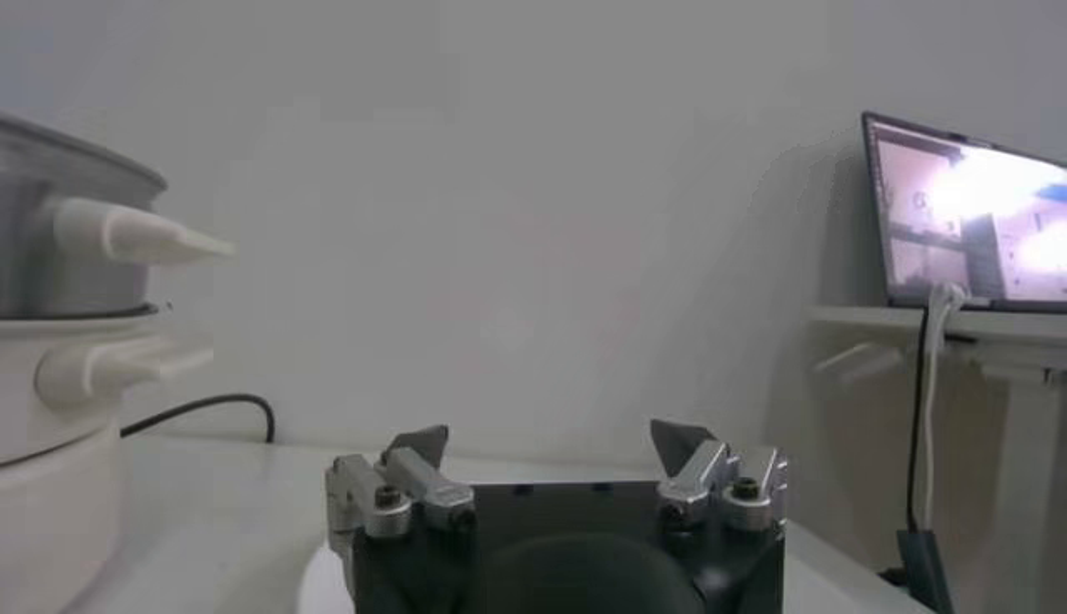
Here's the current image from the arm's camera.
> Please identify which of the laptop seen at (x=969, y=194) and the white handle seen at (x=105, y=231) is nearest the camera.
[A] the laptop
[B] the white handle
[B] the white handle
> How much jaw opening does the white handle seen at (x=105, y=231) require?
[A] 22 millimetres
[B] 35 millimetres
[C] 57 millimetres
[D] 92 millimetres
[A] 22 millimetres
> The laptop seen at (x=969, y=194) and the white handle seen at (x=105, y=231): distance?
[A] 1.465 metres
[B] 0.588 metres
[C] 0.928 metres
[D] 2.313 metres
[C] 0.928 metres
